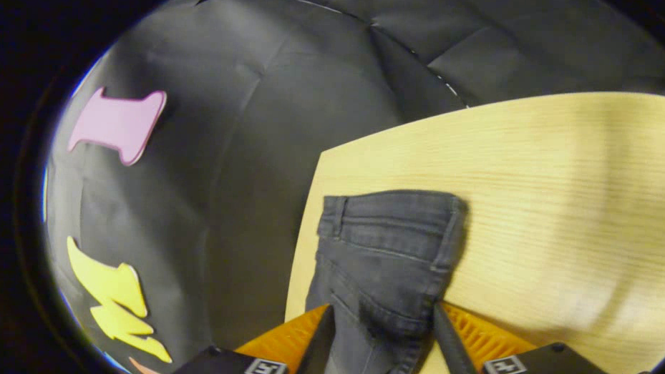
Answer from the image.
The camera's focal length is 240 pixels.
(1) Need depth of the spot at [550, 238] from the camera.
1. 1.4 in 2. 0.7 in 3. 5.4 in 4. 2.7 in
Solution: 4
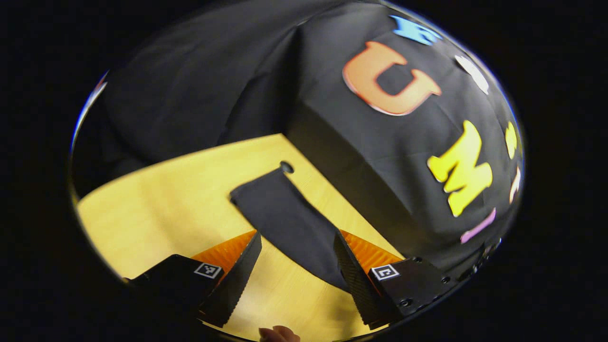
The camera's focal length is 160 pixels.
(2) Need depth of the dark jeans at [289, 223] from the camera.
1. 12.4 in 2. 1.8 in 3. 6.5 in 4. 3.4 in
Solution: 1
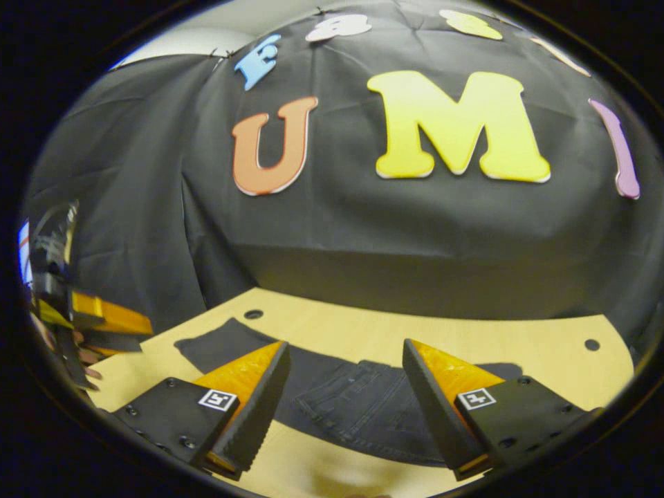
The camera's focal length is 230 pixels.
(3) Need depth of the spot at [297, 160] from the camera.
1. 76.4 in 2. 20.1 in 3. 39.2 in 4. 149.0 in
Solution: 2
